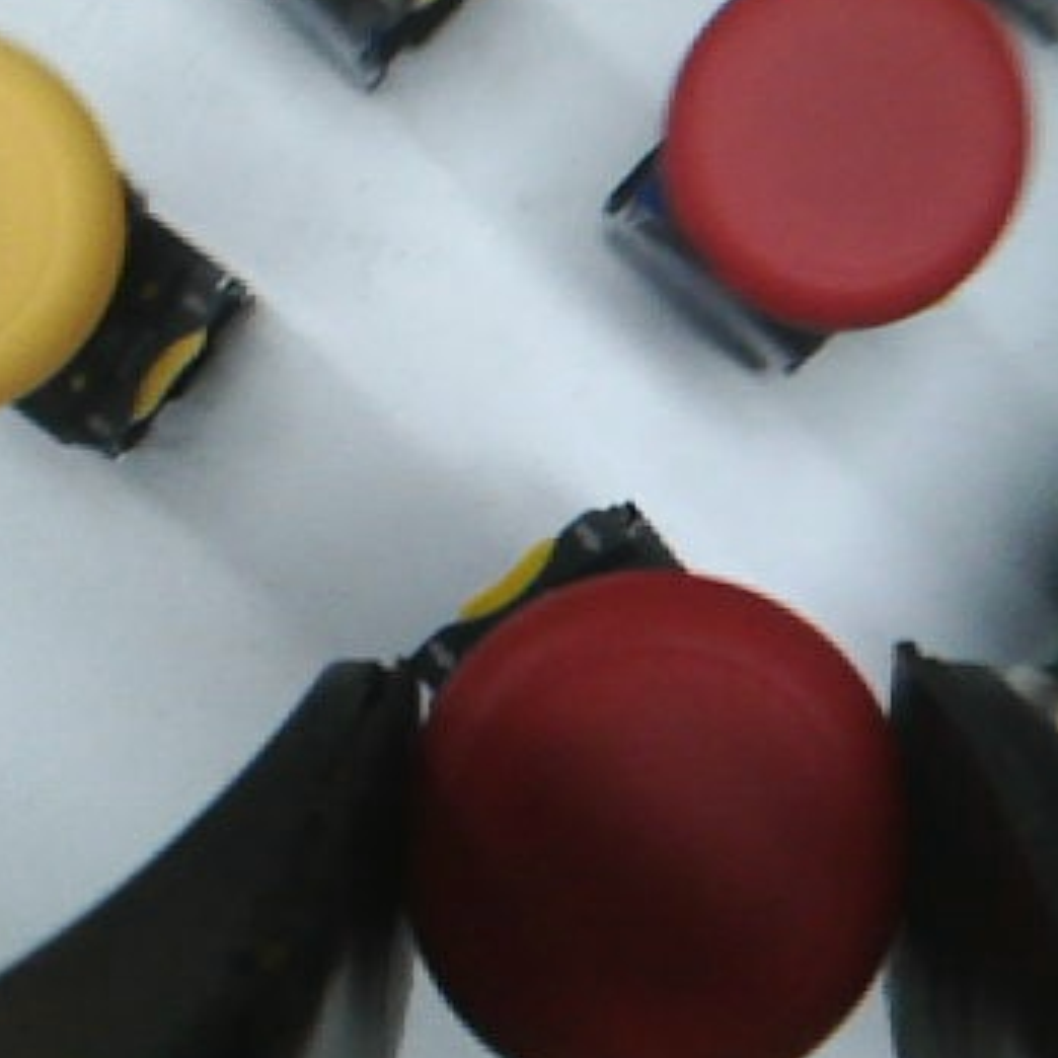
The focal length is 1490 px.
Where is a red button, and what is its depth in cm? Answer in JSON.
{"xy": [843, 156], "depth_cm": 15.3}
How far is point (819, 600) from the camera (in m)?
0.228
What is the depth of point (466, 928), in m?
0.108
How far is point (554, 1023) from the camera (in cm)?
10.7
